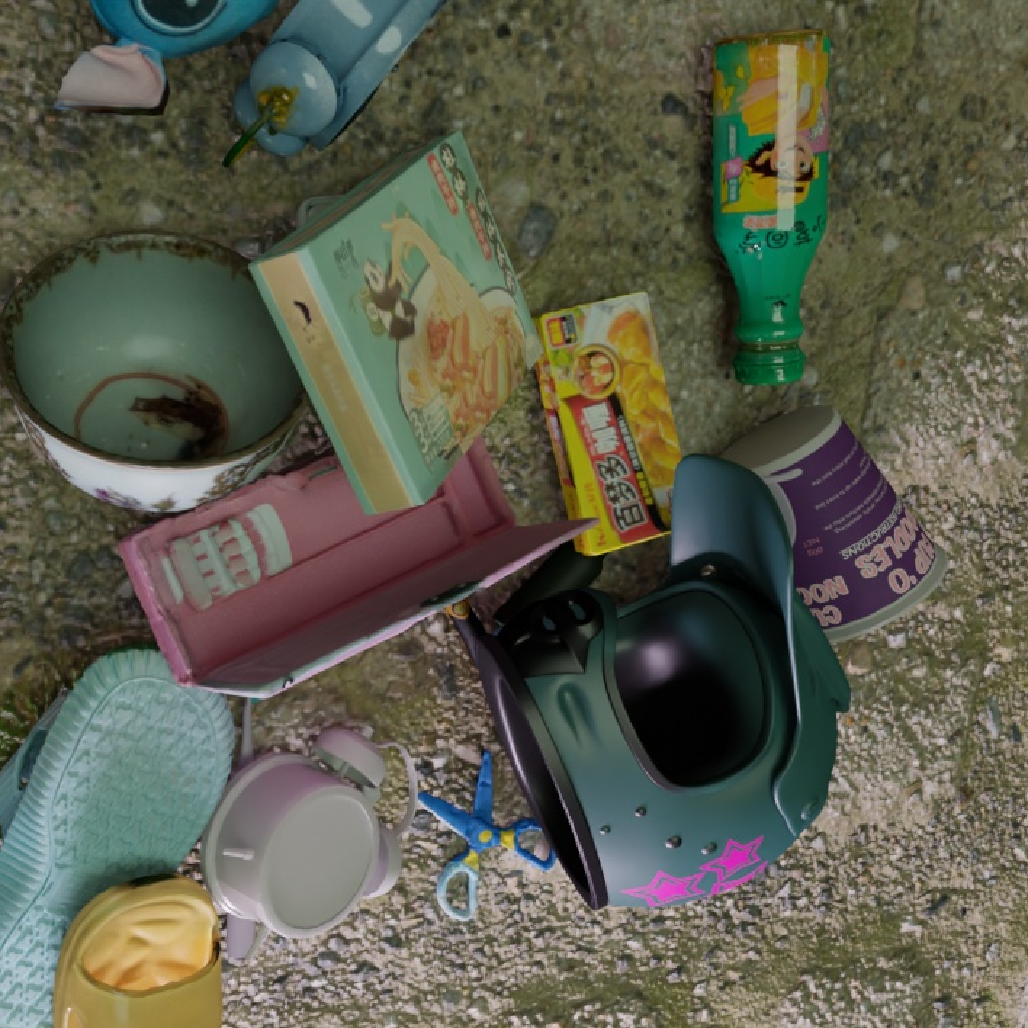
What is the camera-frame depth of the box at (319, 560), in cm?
72.4
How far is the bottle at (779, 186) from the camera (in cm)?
82.3
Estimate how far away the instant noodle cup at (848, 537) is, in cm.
87.2
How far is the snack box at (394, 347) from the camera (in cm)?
71.8
